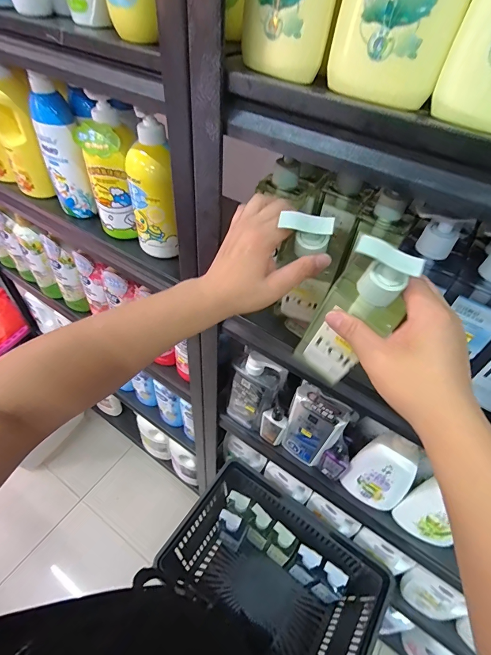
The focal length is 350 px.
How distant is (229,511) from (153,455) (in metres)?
0.655

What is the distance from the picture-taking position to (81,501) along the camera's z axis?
4.877 feet

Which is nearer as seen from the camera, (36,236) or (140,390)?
(36,236)

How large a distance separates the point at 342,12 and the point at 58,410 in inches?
16.55

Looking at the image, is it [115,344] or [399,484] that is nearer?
[115,344]

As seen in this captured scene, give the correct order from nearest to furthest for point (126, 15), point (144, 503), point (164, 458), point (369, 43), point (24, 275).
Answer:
1. point (369, 43)
2. point (126, 15)
3. point (24, 275)
4. point (164, 458)
5. point (144, 503)

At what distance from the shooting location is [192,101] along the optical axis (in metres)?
0.354

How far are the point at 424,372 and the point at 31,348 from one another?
35.7 cm

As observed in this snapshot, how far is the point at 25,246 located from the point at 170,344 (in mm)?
759

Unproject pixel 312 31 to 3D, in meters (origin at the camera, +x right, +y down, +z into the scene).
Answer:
(0.056, -0.245, 0.287)

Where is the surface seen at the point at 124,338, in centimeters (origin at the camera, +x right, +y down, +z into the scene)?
(-12.1, 1.1, 34.6)

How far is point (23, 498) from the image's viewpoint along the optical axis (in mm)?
1406

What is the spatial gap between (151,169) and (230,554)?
40.07 inches

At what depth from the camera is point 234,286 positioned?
368mm

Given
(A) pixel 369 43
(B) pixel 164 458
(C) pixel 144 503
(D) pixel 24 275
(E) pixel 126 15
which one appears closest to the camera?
(A) pixel 369 43

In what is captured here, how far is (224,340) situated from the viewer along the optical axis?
2.645 ft

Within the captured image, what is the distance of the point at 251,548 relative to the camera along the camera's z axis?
1.019 m

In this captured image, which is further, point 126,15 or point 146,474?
point 146,474

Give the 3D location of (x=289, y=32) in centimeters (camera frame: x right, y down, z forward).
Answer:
(3.7, -24.9, 29.2)

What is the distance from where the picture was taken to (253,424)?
0.764m

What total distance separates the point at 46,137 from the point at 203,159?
0.377 m

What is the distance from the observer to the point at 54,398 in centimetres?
32.3

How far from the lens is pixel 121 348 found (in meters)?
0.347
